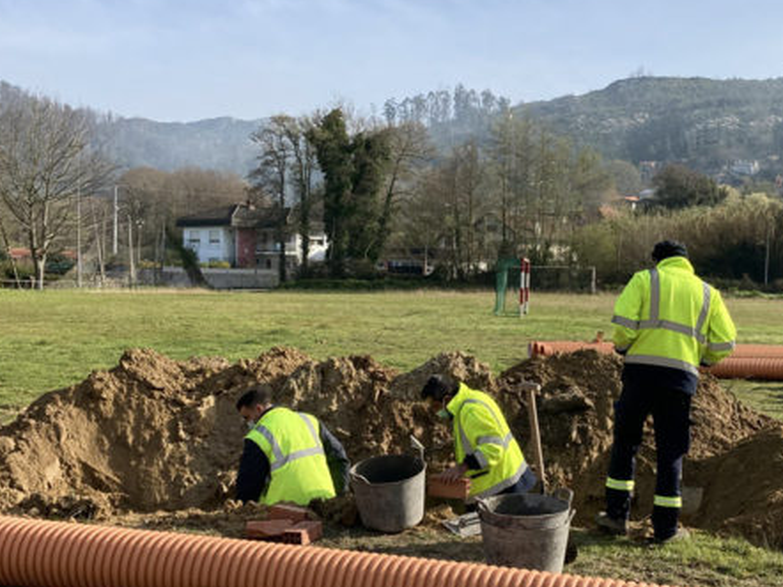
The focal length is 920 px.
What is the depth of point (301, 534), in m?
5.72
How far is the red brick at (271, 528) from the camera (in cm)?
585.7
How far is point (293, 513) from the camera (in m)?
6.18
